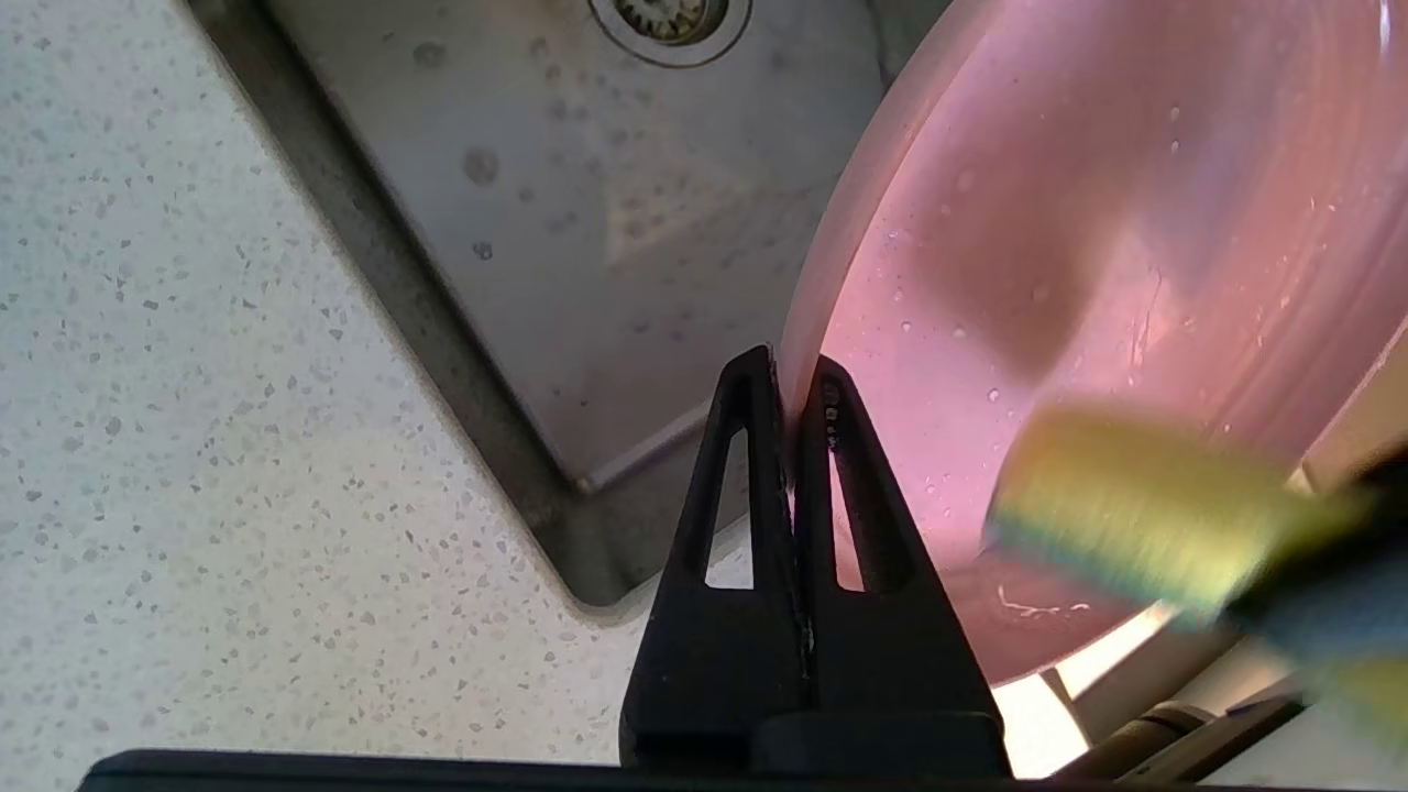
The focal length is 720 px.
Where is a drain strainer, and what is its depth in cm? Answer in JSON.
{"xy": [677, 34], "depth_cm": 50.6}
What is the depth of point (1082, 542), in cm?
13.1
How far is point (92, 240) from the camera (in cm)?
22.5
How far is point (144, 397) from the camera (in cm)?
22.5
